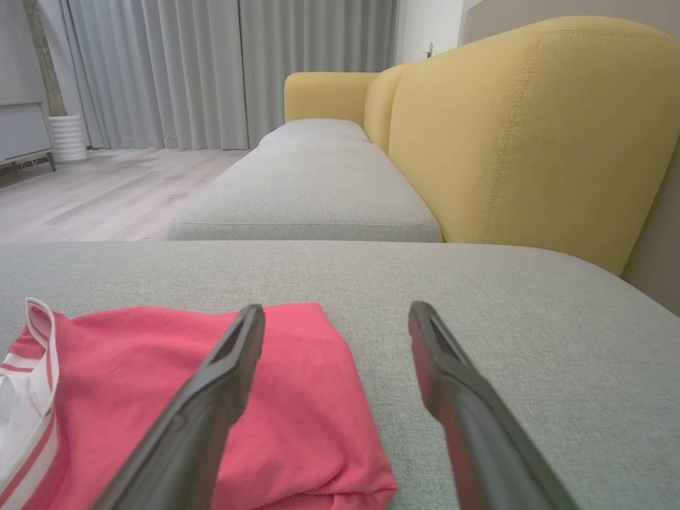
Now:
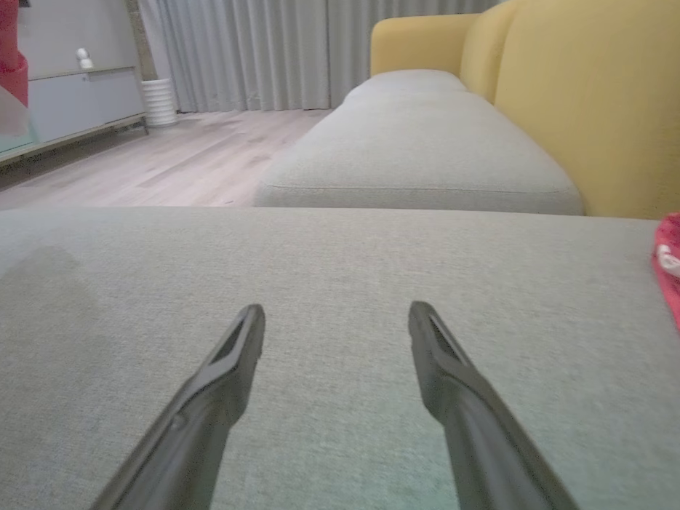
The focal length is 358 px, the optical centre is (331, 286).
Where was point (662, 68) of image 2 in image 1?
[480, 134]
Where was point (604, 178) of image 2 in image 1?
[453, 214]
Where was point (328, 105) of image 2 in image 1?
[246, 146]
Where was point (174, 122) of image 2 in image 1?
[85, 158]
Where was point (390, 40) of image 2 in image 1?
[301, 91]
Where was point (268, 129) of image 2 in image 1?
[186, 167]
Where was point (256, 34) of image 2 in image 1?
[173, 77]
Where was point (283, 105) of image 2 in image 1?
[201, 145]
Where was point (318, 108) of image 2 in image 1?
[236, 149]
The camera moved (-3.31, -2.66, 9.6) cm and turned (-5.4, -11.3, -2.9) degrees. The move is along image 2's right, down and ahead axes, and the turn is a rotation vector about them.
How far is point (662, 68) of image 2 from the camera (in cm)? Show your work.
Match in image 1: (480, 134)
Lens distortion: too large to triangulate
Depth ≈ 42.8 cm
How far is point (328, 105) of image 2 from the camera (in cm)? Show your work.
Match in image 1: (246, 146)
Lens distortion: small
Corrected for the turn = (246, 146) rotated by (5.4, 11.3, 2.9) degrees = (324, 107)
Parallax in x = 324 − 328 = -4 px, too small to triangulate
Depth ≈ 362.4 cm
